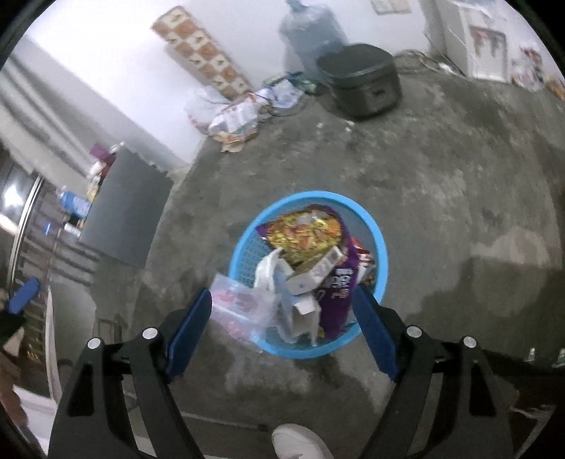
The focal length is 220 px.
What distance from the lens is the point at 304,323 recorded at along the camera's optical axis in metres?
0.268

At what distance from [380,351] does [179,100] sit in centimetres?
142.2

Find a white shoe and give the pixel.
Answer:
[300, 441]

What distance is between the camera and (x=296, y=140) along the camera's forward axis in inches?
29.58

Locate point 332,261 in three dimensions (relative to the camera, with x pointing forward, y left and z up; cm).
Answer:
(26.6, -6.6, -3.5)

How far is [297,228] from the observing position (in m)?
0.324

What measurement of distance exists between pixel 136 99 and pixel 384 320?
1.317 metres

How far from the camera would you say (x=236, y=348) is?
21.22 inches

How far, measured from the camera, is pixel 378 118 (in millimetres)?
596

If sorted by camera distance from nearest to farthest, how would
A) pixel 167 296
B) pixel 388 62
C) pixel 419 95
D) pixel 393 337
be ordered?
pixel 393 337
pixel 388 62
pixel 419 95
pixel 167 296

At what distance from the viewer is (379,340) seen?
2.98 inches

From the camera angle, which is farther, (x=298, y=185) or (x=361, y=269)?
(x=298, y=185)

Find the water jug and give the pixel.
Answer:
(311, 31)

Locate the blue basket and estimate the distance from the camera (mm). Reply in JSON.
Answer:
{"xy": [378, 243], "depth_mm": 249}

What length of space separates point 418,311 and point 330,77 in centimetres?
66.7

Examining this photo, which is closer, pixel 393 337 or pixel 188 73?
pixel 393 337

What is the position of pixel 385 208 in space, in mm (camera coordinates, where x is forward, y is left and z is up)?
(479, -256, 59)

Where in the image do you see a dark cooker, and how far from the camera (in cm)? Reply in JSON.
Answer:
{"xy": [363, 81], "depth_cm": 47.9}

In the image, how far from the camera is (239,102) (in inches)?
35.90

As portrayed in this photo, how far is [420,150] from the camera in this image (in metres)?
0.478

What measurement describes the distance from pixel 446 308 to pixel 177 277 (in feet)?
2.923
